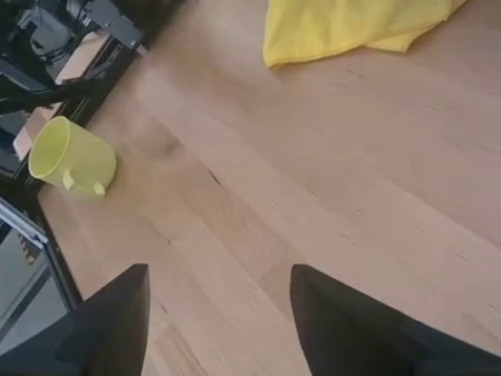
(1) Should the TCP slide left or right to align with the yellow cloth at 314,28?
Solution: Hmm, right.
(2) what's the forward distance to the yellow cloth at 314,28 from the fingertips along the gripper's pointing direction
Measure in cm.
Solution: 34.9 centimeters.
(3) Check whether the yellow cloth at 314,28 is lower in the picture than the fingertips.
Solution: No.
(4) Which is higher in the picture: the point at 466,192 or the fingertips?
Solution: In the picture, the point at 466,192 appears higher than the fingertips.
